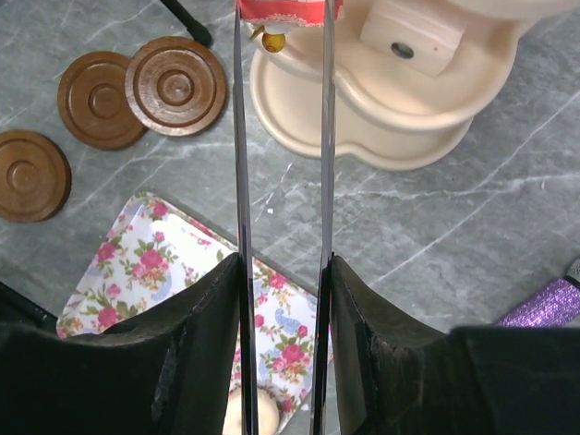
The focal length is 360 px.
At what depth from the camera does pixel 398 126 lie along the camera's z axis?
0.261 metres

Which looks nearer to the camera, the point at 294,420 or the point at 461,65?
the point at 461,65

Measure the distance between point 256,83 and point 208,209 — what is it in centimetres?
15.3

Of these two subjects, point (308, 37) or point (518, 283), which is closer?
point (308, 37)

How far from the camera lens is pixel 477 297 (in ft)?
1.380

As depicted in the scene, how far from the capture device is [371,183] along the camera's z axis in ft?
1.370

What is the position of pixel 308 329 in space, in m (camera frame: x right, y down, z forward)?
(0.022, 0.133, 0.431)

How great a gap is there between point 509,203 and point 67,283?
537 millimetres

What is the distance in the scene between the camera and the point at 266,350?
1.430 feet

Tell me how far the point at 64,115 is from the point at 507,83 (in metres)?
0.507

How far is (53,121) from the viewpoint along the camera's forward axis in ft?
1.422

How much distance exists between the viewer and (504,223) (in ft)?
1.352

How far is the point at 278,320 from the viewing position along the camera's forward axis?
0.432 meters

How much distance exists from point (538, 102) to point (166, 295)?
0.486 meters

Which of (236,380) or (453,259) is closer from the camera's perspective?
(236,380)

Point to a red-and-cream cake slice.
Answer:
(289, 9)

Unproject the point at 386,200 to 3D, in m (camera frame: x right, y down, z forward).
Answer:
(0.112, -0.019, 0.418)

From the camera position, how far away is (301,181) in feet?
1.385
